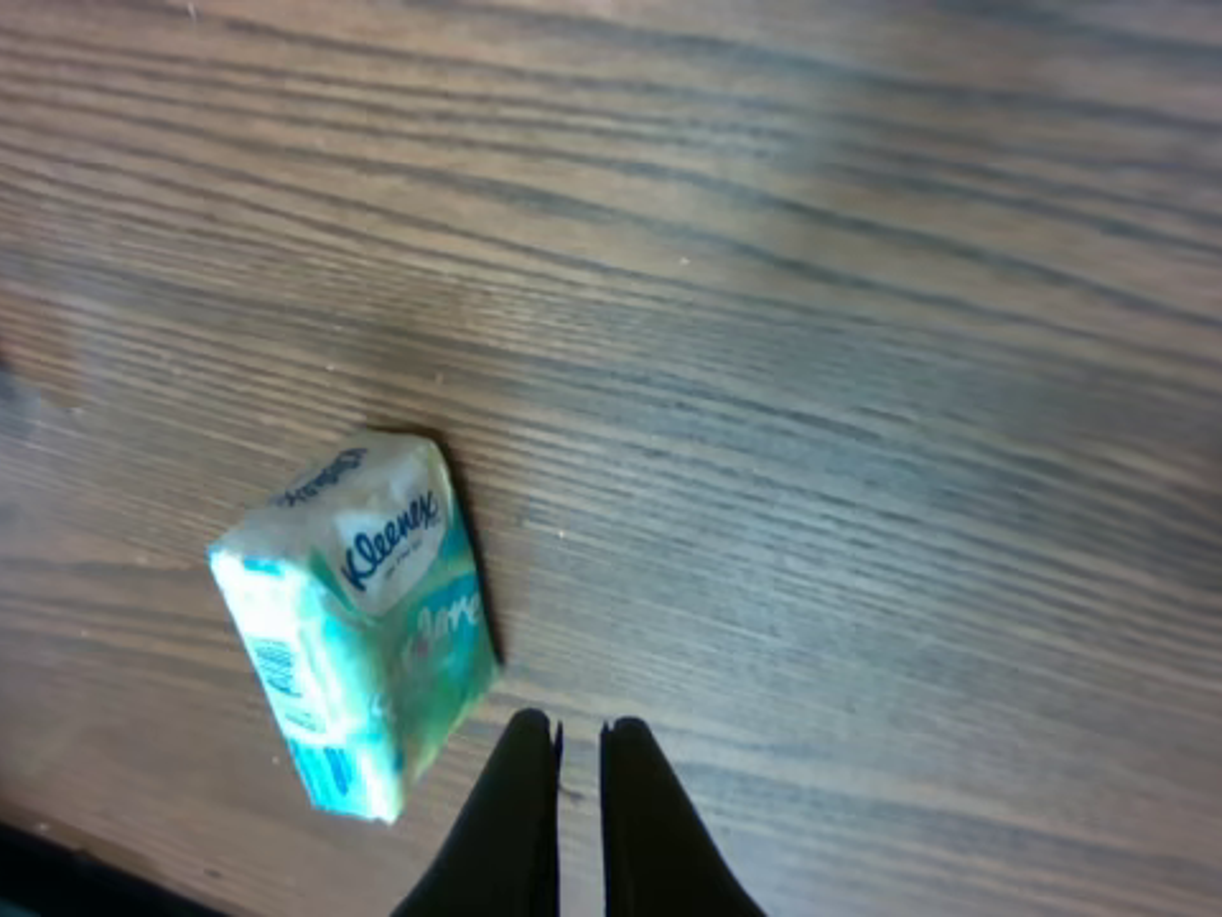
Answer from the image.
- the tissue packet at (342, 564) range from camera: 6.3 in
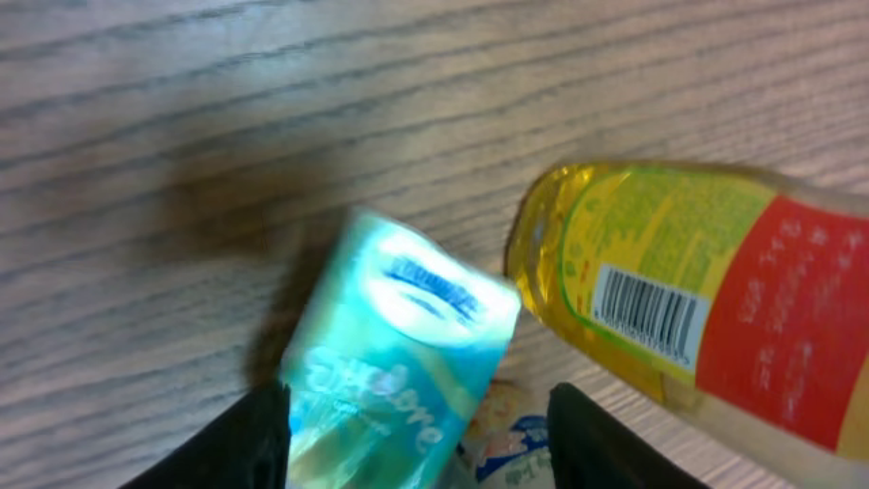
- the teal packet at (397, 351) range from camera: 4.6 in
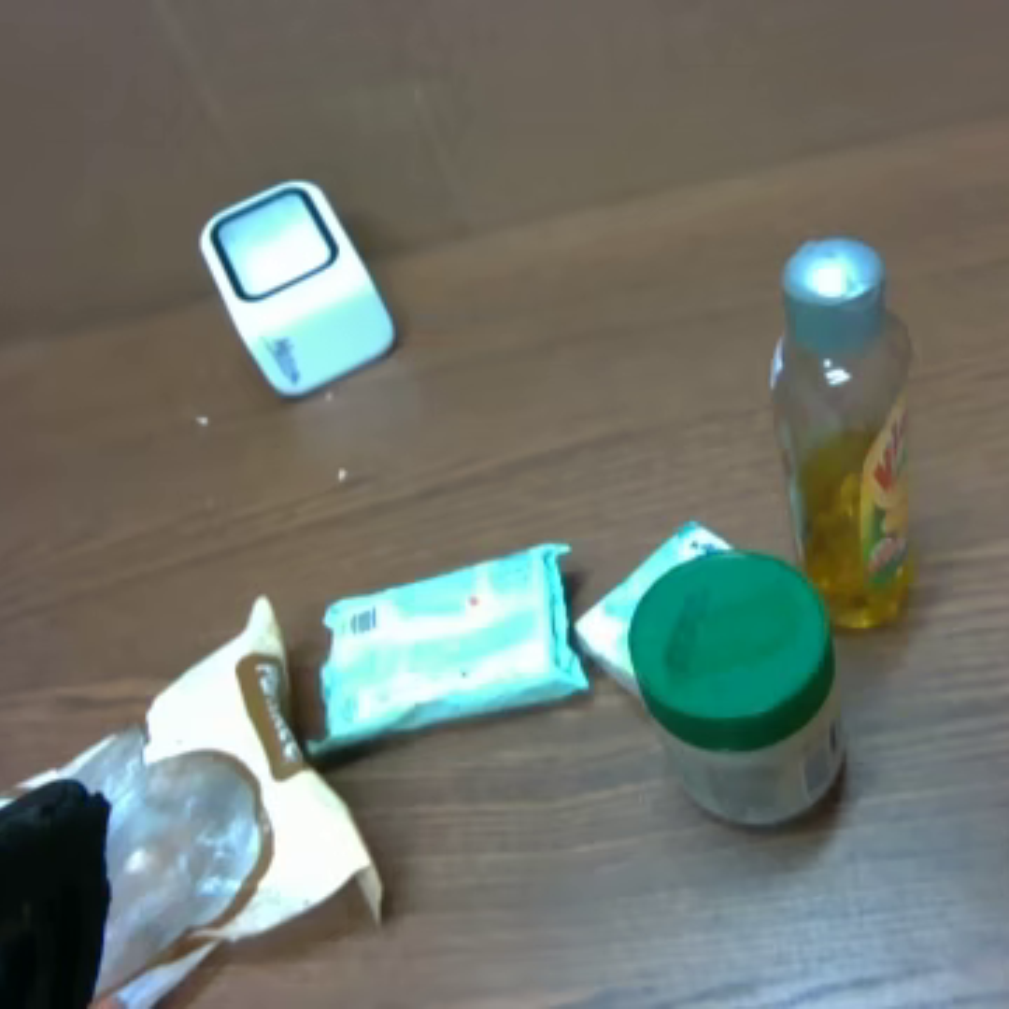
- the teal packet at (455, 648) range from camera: 15.6 in
